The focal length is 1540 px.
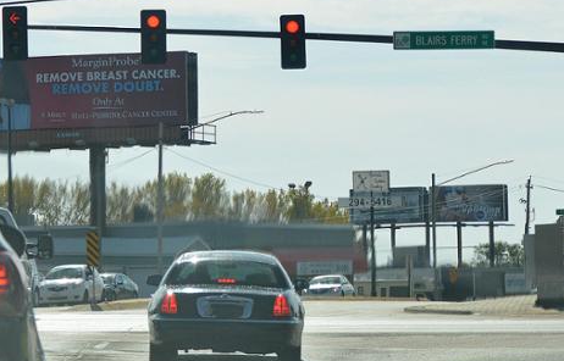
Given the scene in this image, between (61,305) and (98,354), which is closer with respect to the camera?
(98,354)

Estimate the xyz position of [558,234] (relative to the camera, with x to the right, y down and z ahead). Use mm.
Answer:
(7442, 1470, 41128)

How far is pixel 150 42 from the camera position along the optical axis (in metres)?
30.4

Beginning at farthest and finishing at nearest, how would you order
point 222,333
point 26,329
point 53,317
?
point 53,317 > point 222,333 > point 26,329

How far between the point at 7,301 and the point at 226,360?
16038 millimetres

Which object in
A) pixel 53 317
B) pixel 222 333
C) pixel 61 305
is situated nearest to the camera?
pixel 222 333

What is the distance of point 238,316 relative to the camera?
1923 centimetres

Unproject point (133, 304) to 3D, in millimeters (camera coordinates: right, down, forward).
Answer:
(-5082, 4253, 53591)

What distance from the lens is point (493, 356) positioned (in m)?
22.0

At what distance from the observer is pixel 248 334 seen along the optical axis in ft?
63.0

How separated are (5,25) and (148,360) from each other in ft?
39.0

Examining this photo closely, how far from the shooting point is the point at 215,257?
20.2 meters

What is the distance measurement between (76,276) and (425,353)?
36632mm

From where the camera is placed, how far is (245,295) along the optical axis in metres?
19.3

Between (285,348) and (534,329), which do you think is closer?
(285,348)

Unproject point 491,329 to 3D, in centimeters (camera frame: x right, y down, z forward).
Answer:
(405, 290, 2970)

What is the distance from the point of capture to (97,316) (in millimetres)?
38700

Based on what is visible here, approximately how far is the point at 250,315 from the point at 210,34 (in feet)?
41.6

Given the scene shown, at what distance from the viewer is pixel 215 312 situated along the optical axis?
63.0 ft

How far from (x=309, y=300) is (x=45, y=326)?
26209mm

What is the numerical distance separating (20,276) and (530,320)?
1173 inches

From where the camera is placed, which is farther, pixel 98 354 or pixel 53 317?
pixel 53 317
